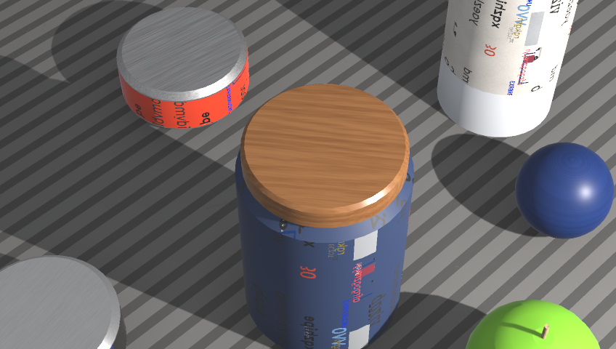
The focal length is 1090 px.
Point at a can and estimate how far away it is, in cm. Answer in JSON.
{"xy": [183, 67], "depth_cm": 69.1}
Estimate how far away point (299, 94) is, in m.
0.540
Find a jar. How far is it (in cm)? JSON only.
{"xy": [323, 216], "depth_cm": 49.8}
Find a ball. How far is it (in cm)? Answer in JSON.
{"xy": [564, 190], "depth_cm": 61.0}
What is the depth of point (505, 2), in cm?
61.2
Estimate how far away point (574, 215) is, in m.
0.613
